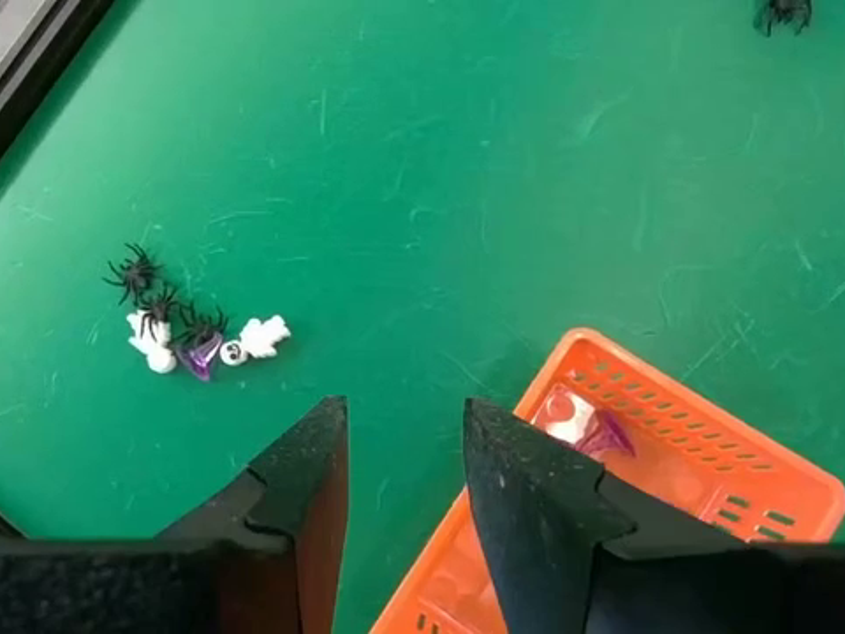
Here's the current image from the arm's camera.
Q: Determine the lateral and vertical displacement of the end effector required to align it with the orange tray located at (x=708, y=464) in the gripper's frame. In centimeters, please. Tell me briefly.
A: It's 14.1 centimeters to the right and 8.5 centimeters down.
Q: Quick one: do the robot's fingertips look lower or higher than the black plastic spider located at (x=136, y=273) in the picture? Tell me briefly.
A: In the picture, the robot's fingertips appear lower than the black plastic spider located at (x=136, y=273).
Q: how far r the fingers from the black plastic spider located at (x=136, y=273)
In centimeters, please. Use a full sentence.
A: The separation between the fingertips and the black plastic spider located at (x=136, y=273) measures 23.9 centimeters.
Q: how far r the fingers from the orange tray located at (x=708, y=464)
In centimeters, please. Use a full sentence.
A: The separation between the fingertips and the orange tray located at (x=708, y=464) measures 19.9 centimeters.
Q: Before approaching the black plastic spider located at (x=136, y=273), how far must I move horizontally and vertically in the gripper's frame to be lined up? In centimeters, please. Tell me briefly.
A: Move 12.9 centimeters to the left and 2.5 centimeters down.
